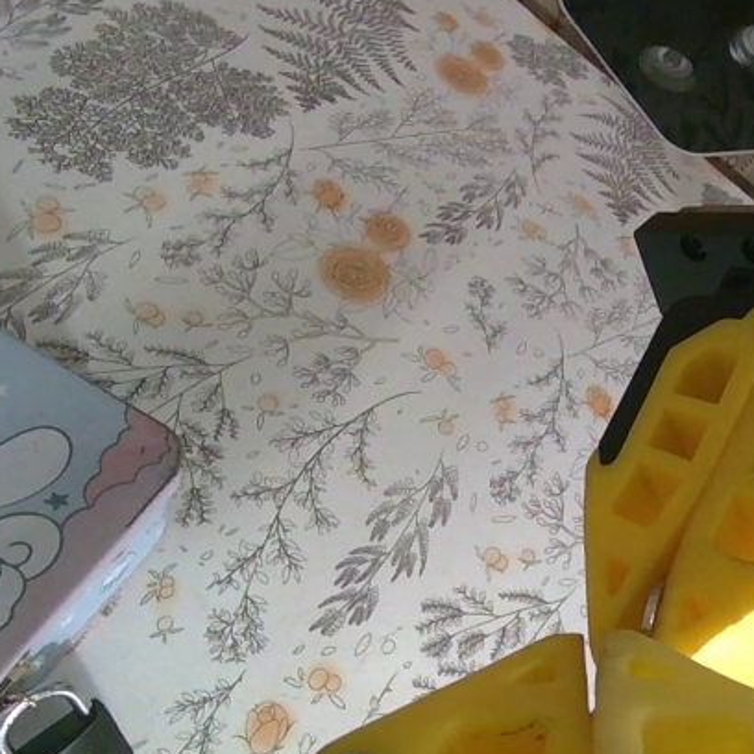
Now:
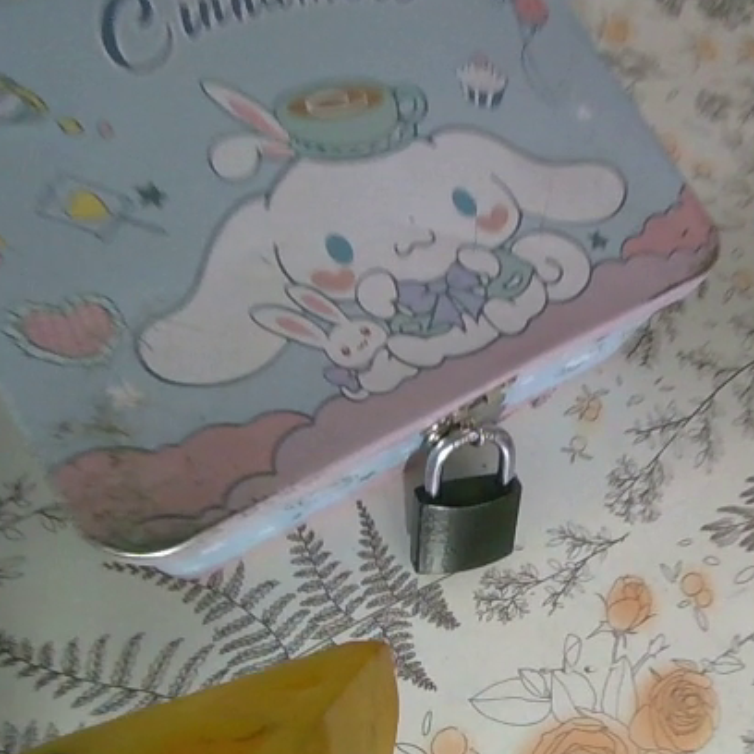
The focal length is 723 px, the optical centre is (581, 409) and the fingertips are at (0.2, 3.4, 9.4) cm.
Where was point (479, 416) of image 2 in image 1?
[21, 687]
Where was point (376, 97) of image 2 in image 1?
out of view
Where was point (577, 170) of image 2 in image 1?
[9, 448]
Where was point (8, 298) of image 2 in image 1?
out of view
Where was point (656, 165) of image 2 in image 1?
[93, 402]
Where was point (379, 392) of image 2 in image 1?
out of view
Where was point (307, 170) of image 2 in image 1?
out of view
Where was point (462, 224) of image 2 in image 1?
out of view
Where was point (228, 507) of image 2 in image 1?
out of view
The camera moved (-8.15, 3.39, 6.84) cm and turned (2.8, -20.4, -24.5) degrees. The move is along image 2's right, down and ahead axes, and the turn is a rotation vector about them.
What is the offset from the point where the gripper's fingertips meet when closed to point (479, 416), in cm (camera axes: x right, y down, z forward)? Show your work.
In image 1: (21, 687)
Lens distortion: small
Corrected for the turn = (21, 687) rotated by (-2.8, 20.4, 24.5) degrees = (290, 506)
Parallax in x = 290 - 479 = -189 px
Pixels from centre = 290 - 581 = -291 px
Depth = (focal length * move right - pixels from centre * move ahead) / parallax = (723 * (-8.15) - (-291) * 6.84) / (-189) = (-5892.45 - (-1990.44)) / (-189) = -3902.01 / (-189) = 20.6 cm
Right of the camera = (x - centre x) * depth / focal length = (479 - 581) * 20.6 / 723 = -2.9 cm
Down from the camera = (y - centre y) * depth / focal length = (416 - 409) * 20.6 / 723 = 0.2 cm
From the fingertips = (right, down, depth) - fingertips = (-2.9, 0.2, 20.6) - (0.2, 3.4, 9.4) = (-3.1, -3.2, 11.2) cm
Between the fingers? no
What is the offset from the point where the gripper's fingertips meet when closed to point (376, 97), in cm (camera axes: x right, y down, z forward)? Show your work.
In image 1: out of view, so can't triangulate
Depth by eye ~ 18.3 cm
Right of the camera = (x - centre x) * depth / focal length = (376 - 581) * 18.3 / 723 = -5.2 cm
Down from the camera = (y - centre y) * depth / focal length = (97 - 409) * 18.3 / 723 = -7.9 cm
From the fingertips = (right, down, depth) - fingertips = (-5.2, -7.9, 18.3) - (0.2, 3.4, 9.4) = (-5.4, -11.3, 8.9) cm
Between the fingers? no
